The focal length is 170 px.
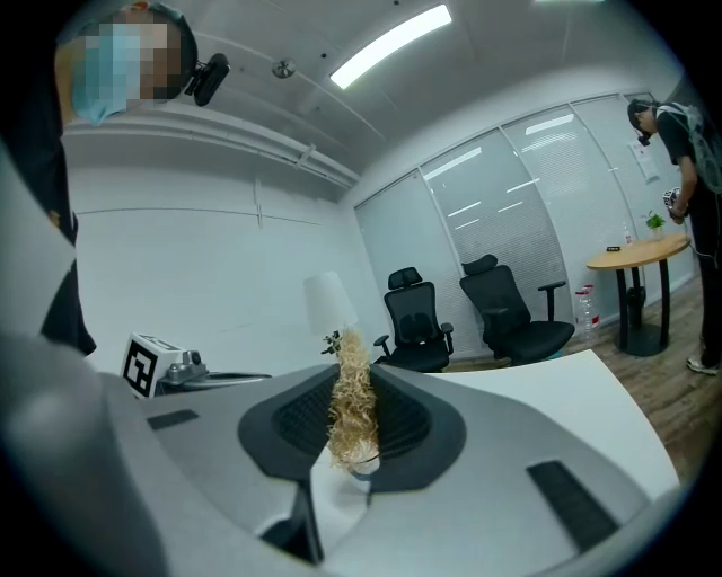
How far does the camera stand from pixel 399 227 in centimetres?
210.2

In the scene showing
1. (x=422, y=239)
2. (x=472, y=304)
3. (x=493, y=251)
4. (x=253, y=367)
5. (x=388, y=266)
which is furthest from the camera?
(x=388, y=266)

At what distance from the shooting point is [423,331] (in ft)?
5.017

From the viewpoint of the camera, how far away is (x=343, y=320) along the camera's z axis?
0.475 metres

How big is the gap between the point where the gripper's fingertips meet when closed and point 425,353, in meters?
1.417

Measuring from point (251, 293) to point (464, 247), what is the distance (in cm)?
217.9

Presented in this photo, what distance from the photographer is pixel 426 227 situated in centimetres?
189.3

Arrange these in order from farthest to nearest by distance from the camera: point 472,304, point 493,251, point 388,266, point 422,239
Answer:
point 388,266 > point 422,239 > point 472,304 > point 493,251

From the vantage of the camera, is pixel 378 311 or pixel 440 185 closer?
pixel 440 185

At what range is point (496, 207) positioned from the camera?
1382 mm

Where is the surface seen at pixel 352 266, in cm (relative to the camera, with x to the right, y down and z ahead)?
(-9.3, -24.8, 242.2)

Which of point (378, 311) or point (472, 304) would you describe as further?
point (378, 311)

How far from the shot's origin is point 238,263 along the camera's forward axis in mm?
1354

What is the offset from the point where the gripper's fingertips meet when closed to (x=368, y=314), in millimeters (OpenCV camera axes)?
(138, 388, 2257)

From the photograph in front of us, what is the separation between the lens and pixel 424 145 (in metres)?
1.735

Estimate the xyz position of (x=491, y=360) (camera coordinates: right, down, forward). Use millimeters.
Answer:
(1459, 844, 1504)

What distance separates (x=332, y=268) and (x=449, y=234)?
57.45 inches

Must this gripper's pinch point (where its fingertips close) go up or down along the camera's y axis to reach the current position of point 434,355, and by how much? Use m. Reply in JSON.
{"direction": "down", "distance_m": 0.508}

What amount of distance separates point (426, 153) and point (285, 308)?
2442mm

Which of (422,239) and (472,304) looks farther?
(422,239)

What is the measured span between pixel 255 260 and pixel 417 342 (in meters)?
1.751

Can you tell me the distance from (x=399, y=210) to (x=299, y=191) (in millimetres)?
1399

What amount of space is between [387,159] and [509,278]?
212.8cm

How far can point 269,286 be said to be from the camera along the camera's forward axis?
1.506 m

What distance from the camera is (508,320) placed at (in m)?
1.083

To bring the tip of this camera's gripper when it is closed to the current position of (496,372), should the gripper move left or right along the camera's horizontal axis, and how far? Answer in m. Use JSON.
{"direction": "right", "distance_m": 0.358}

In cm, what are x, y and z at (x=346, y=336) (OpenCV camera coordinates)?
(-0.8, 3.5, 10.9)
